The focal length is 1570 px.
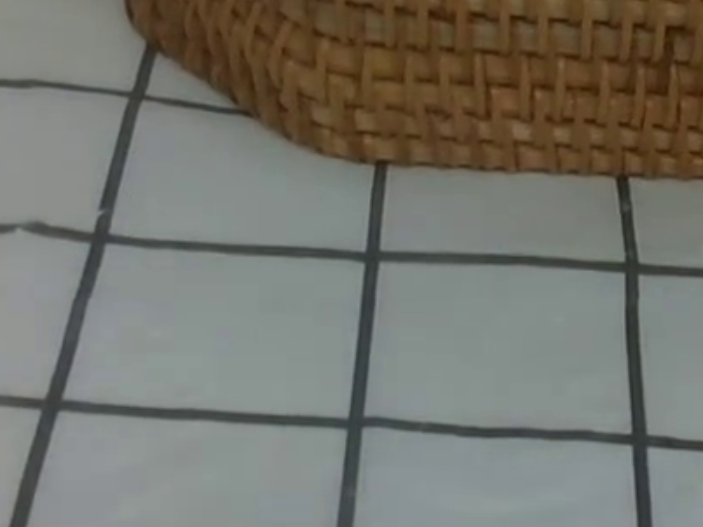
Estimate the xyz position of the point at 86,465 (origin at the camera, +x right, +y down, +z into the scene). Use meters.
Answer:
(-0.042, 0.033, 0.264)

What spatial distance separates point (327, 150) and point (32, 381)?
0.077m

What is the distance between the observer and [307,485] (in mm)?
261

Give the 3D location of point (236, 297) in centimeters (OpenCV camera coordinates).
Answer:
(-2.0, 0.6, 29.1)

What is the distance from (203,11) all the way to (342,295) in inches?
2.63

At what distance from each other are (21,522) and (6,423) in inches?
0.81

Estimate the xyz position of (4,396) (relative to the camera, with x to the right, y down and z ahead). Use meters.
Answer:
(-0.056, 0.022, 0.274)

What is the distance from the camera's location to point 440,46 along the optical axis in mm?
299

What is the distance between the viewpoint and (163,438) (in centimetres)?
26.8

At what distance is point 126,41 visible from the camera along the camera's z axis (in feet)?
1.125

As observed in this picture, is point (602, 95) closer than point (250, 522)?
No

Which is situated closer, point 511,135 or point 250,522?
point 250,522

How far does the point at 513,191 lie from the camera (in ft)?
1.032

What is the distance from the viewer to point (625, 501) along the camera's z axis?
0.260 metres

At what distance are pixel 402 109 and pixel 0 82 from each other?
0.082 m

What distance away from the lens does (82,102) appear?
329 millimetres

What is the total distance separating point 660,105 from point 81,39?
12.2 cm

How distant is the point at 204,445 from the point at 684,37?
11.7cm

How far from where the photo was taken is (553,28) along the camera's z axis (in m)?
0.295

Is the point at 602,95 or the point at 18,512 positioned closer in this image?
the point at 18,512

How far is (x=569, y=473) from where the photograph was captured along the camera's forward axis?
10.39 inches
